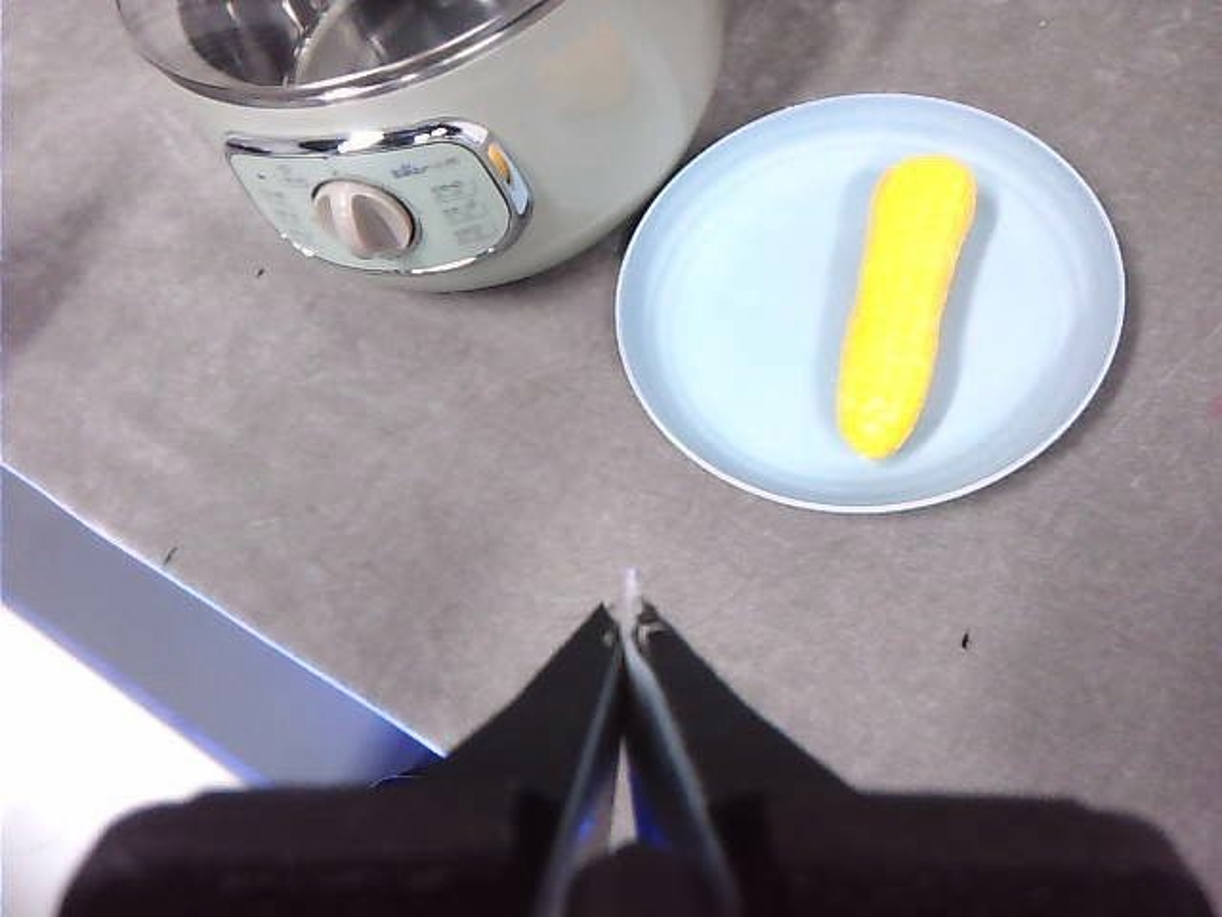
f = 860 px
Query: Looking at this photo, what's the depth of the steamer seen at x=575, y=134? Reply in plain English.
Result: Along the camera's viewing axis, the steamer seen at x=575, y=134 is 34.3 cm out.
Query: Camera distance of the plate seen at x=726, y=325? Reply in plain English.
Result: Seen from the camera, the plate seen at x=726, y=325 lies at a depth of 38.2 cm.
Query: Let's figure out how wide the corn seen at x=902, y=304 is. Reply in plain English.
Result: The real width of the corn seen at x=902, y=304 is roughly 3.3 cm.
